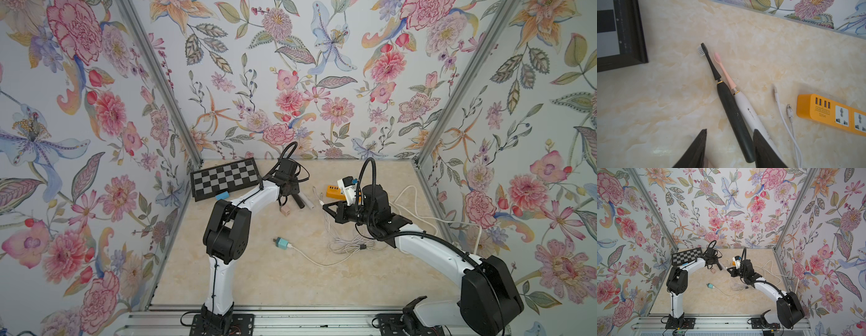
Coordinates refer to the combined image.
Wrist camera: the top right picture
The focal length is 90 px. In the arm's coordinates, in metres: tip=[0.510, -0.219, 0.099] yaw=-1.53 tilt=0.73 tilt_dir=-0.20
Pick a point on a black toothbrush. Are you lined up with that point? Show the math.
Black toothbrush: at (731, 110)
Going straight down, the gripper lands at: (721, 122)
Gap right in the picture ≈ 0.015 m
Gap up in the picture ≈ 0.019 m
Picture right, in the arm's axes = (cos(yaw), sin(yaw)) = (cos(-1.53), sin(-1.53)) = (0.041, -0.999)
Picture up, in the arm's axes = (-sin(yaw), cos(yaw)) = (0.999, 0.041)
Move = gap right × picture right + gap up × picture up = 0.015 × (0.041, -0.999) + 0.019 × (0.999, 0.041) = (0.020, -0.014) m
Target = tip + move = (0.510, -0.219) + (0.020, -0.014) = (0.530, -0.233) m
Length of the move = √(0.020² + (-0.014)²) = 0.024 m
Lined up (within 0.02 m)? 0.024 ≥ 0.02, so no
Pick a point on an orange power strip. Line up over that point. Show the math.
Orange power strip: at (823, 110)
Going straight down, the gripper lands at: (721, 122)
Gap right in the picture ≈ 0.203 m
Gap up in the picture ≈ 0.016 m
Picture right, in the arm's axes = (cos(yaw), sin(yaw)) = (cos(-1.53), sin(-1.53)) = (0.041, -0.999)
Picture up, in the arm's axes = (-sin(yaw), cos(yaw)) = (0.999, 0.041)
Move = gap right × picture right + gap up × picture up = 0.203 × (0.041, -0.999) + 0.016 × (0.999, 0.041) = (0.024, -0.202) m
Target = tip + move = (0.510, -0.219) + (0.024, -0.202) = (0.534, -0.421) m
Length of the move = √(0.024² + (-0.202)²) = 0.203 m
Lined up before moving (within 0.02 m)? 0.203 ≥ 0.02, so no
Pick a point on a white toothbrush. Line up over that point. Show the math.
White toothbrush: at (748, 111)
Going straight down, the gripper lands at: (721, 122)
Gap right in the picture ≈ 0.046 m
Gap up in the picture ≈ 0.016 m
Picture right, in the arm's axes = (cos(yaw), sin(yaw)) = (cos(-1.53), sin(-1.53)) = (0.041, -0.999)
Picture up, in the arm's axes = (-sin(yaw), cos(yaw)) = (0.999, 0.041)
Move = gap right × picture right + gap up × picture up = 0.046 × (0.041, -0.999) + 0.016 × (0.999, 0.041) = (0.018, -0.045) m
Target = tip + move = (0.510, -0.219) + (0.018, -0.045) = (0.528, -0.264) m
Length of the move = √(0.018² + (-0.045)²) = 0.048 m
Lined up before moving (within 0.02 m)? 0.048 ≥ 0.02, so no
